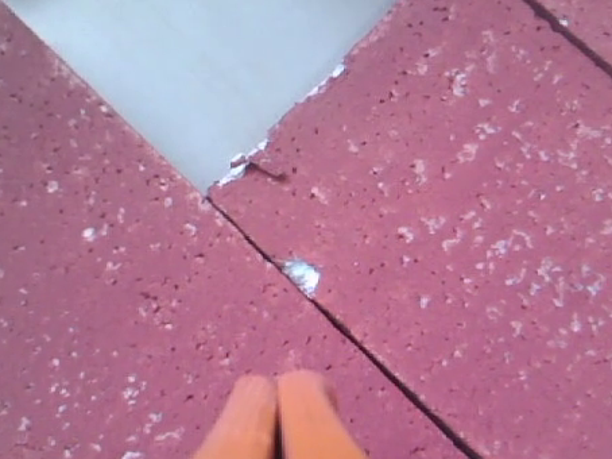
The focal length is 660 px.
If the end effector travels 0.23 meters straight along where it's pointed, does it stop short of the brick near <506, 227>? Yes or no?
no
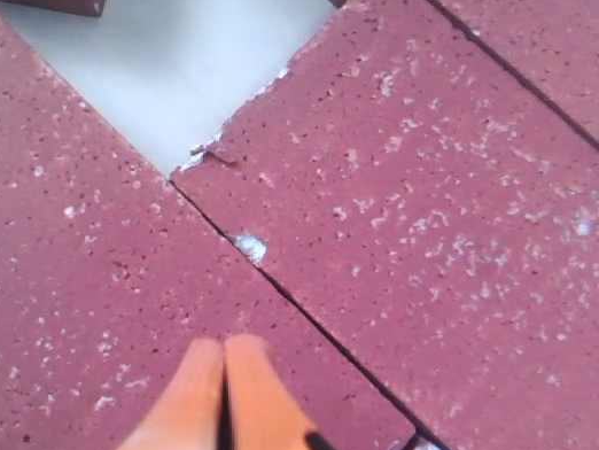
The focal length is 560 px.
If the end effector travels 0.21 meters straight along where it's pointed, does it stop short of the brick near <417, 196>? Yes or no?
no
